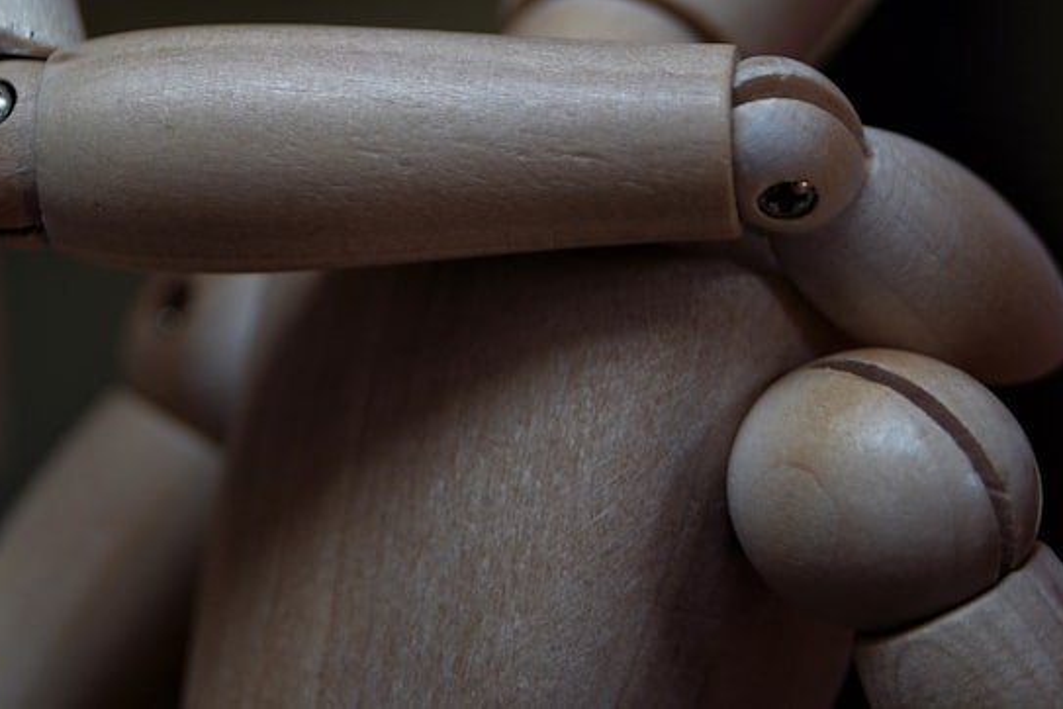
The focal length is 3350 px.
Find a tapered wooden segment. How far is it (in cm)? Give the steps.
Location: (376, 149)
Edges: (36, 149), (729, 143)
Apparent span = sqrt((729 - 36)**2 + (149 - 143)**2) = 693 px
Real span ~ 4.0 cm
Depth = focal length * real span / apparent span = 3350 * 4.0 / 693 = 19.3 cm
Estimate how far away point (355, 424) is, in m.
0.210
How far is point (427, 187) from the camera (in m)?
0.194
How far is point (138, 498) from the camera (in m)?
0.244
